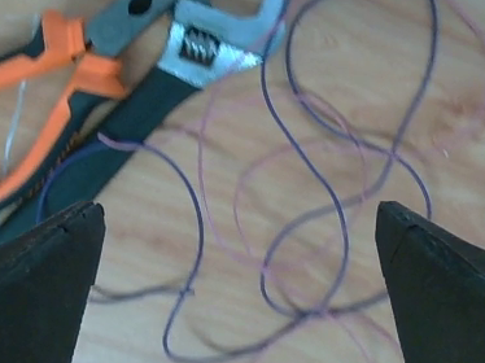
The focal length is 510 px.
### Please estimate the fingertips' distance from the orange-handled pliers. Tell me briefly.
105 mm, roughly.

### Advance the TCP 30 mm along its approach direction: would it remain short of the black tool handle seen at (94, 162)?
yes

### How far sideways must you move the gripper to be aligned with the black tool handle seen at (94, 162)? Answer in a sentence.
My estimate is 59 mm to the left.

